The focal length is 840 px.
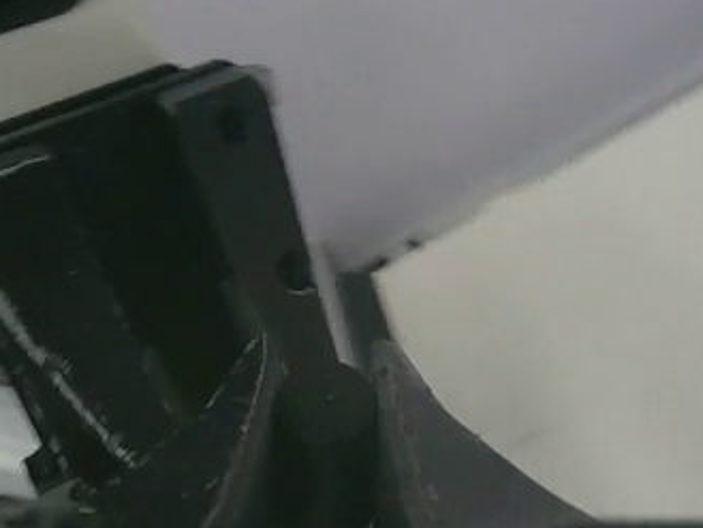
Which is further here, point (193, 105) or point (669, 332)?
point (669, 332)

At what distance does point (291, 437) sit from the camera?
11.3 centimetres

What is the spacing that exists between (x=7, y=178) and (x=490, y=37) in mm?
548

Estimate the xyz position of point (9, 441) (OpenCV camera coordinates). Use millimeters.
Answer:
(-179, 93, 431)

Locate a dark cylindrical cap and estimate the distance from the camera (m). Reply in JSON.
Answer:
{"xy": [330, 458], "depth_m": 0.113}

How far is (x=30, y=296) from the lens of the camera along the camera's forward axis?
15.3cm

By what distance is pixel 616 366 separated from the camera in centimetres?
51.6

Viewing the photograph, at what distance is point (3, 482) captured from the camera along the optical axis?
0.434m

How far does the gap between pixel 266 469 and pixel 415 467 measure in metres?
0.016

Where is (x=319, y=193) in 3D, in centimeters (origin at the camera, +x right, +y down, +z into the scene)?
(-2.8, -6.1, 71.9)

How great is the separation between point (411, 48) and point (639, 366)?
11.66 inches

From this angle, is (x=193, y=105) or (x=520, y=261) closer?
(x=193, y=105)

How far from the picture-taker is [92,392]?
156 millimetres

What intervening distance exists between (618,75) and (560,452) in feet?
1.102

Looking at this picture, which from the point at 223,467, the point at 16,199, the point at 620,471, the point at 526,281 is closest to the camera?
the point at 223,467

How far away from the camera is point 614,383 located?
509 millimetres

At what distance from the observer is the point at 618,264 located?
56.6 cm

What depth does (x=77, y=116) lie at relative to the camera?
0.166 m
